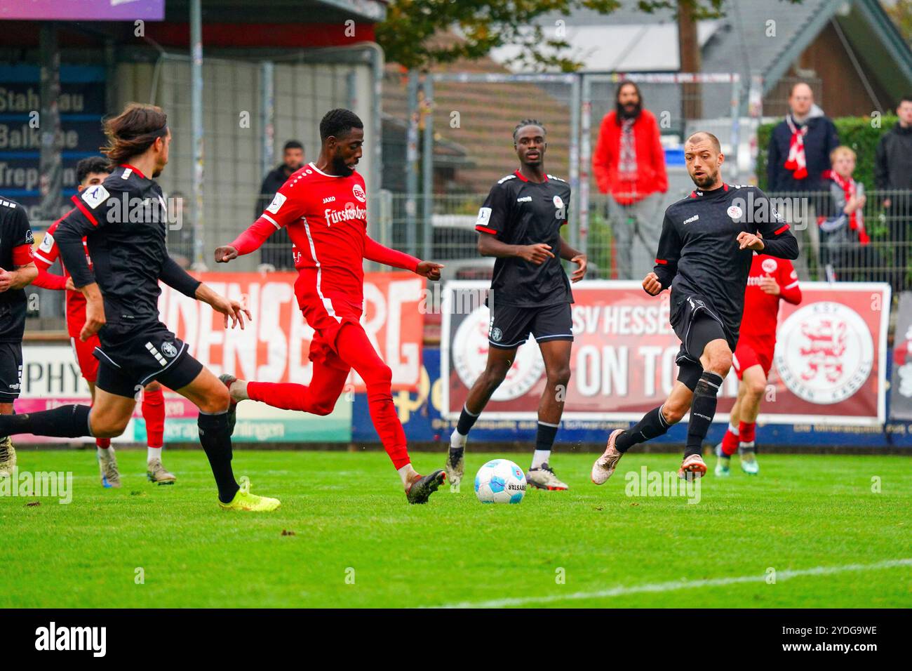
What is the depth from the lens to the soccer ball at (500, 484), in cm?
873.4
